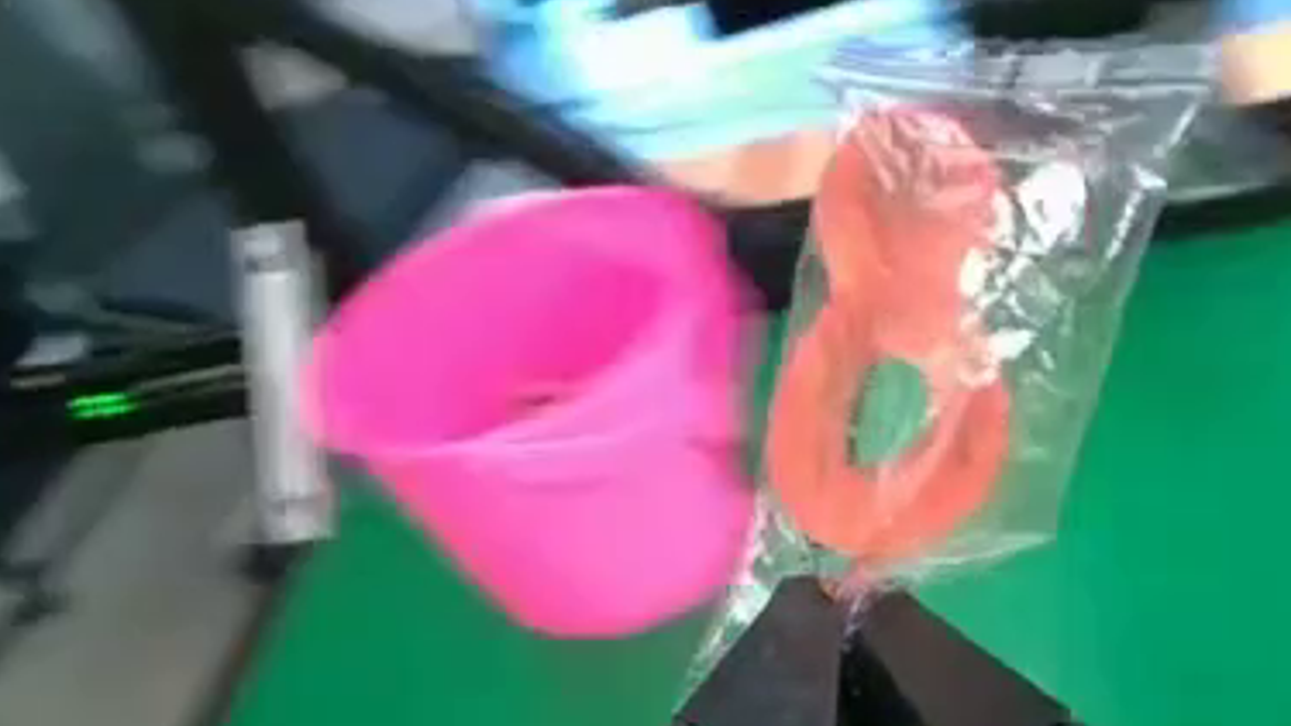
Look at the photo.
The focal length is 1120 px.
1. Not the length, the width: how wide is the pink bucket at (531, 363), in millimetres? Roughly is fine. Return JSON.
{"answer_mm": 144}
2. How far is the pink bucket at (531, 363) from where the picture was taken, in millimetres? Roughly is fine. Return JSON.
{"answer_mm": 454}
